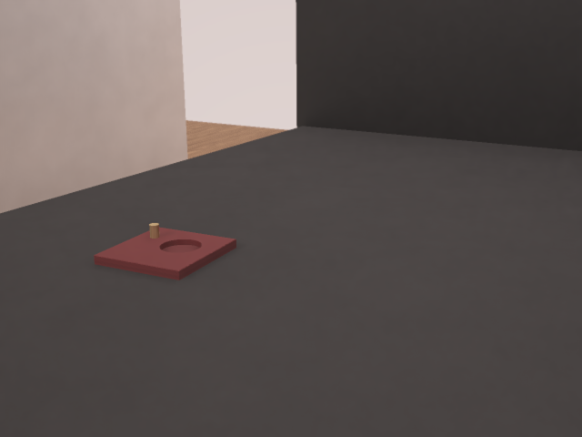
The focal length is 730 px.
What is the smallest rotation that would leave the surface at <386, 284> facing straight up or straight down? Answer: 0 deg
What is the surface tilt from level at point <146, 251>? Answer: 0 deg
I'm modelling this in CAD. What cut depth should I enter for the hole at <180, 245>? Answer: 5 millimetres
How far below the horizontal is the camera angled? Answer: 17 deg
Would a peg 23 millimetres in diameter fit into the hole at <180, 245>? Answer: yes
